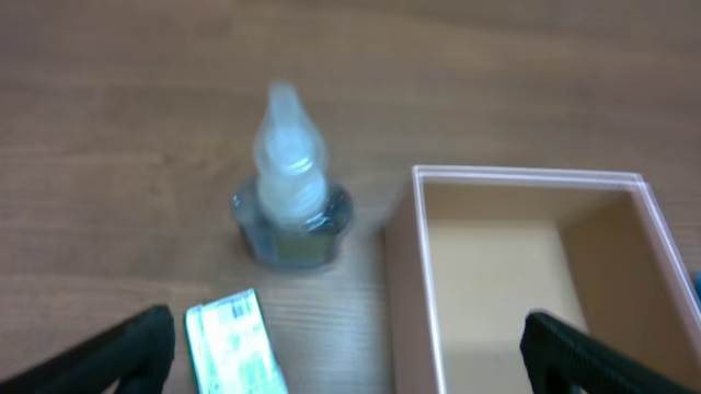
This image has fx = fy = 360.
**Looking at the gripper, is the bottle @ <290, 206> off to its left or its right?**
left

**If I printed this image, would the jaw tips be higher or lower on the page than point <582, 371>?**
higher

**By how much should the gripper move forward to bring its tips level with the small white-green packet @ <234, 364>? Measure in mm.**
approx. 102 millimetres

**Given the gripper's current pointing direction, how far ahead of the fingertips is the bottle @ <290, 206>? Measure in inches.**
approx. 4.4 inches

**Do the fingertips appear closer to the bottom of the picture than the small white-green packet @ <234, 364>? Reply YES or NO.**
NO

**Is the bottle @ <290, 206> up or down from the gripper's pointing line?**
down

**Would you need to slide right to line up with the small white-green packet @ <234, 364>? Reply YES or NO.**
NO

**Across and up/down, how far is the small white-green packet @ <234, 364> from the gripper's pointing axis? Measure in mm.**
left 82 millimetres, down 144 millimetres

